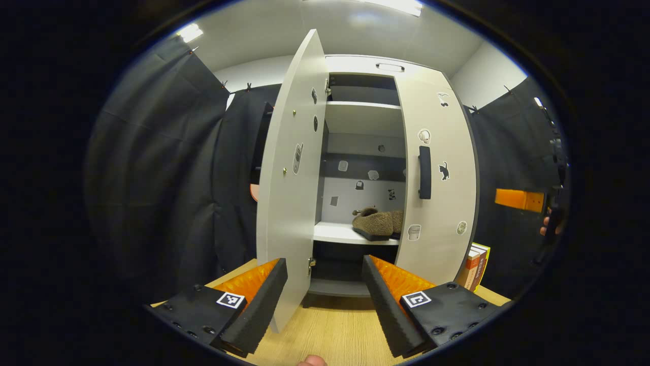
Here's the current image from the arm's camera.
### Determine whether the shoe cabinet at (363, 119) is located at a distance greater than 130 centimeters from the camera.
No.

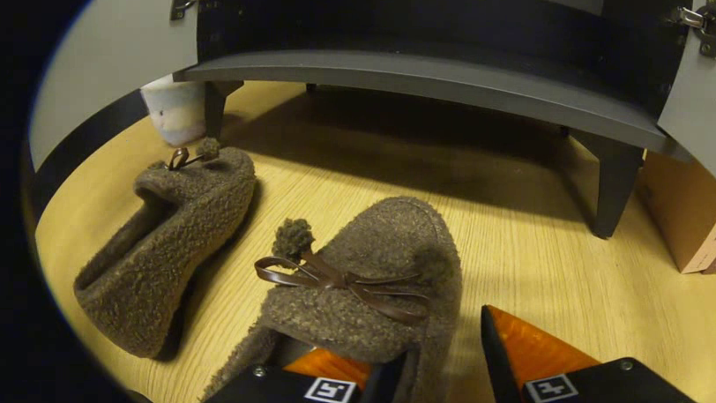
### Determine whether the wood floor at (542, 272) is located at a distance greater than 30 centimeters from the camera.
No.

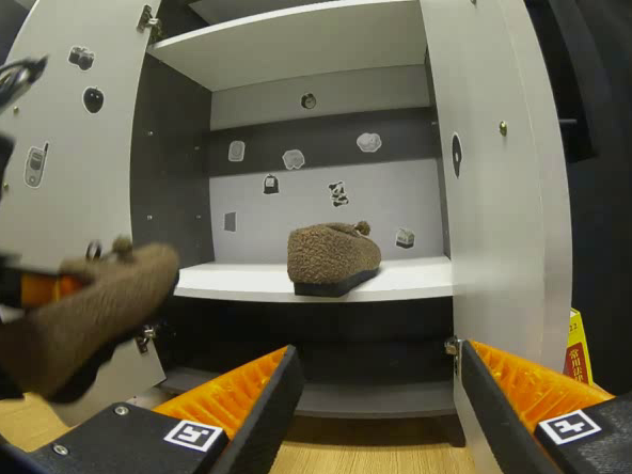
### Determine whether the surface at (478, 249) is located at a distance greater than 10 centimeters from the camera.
Yes.

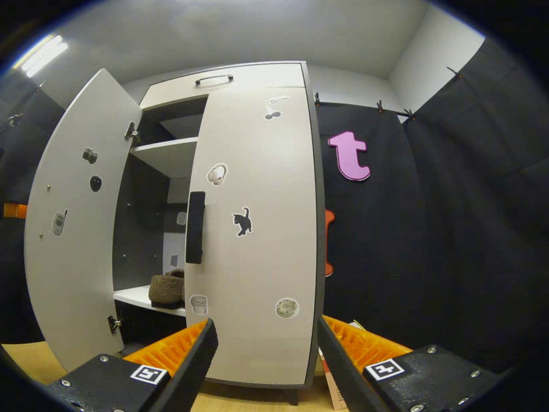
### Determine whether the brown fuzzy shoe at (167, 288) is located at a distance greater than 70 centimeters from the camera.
No.

